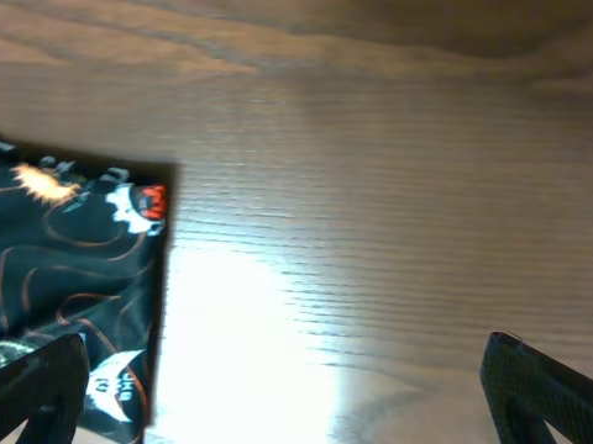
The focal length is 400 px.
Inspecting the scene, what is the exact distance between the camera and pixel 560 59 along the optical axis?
0.669 feet

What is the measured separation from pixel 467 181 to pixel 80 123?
21.4cm

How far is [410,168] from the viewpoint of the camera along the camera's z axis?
21.7 centimetres

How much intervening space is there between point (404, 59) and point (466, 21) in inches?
1.36

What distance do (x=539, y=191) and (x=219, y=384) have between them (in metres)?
0.216

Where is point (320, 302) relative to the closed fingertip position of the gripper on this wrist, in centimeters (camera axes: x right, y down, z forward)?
(1.8, 1.3, 14.0)

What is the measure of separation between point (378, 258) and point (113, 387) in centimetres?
17.2

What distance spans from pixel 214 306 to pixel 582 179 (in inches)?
8.44

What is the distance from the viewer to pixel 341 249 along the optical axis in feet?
0.748

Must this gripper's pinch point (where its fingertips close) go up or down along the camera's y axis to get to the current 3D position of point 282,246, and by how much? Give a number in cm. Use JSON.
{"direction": "up", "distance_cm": 2.1}

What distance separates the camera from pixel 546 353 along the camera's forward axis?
238mm

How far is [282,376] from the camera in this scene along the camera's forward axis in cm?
24.6

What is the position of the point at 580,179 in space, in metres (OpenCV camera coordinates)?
(0.150, -0.023, 0.216)

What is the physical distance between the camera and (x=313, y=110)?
212mm

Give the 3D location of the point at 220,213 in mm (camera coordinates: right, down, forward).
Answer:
(-43, -5, 225)

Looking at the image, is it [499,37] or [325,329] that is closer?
[499,37]

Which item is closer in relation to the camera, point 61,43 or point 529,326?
point 61,43

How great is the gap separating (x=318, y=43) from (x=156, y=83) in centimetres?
8.8

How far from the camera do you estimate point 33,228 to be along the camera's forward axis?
21.1 centimetres

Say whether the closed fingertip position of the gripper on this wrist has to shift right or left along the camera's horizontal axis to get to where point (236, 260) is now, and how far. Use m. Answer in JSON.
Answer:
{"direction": "left", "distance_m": 0.031}

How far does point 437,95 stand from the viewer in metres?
0.209

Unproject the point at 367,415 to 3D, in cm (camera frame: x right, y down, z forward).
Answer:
(4.4, 12.0, 25.0)

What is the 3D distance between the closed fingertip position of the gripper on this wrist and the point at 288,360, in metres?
0.157

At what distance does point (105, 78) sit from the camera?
211mm
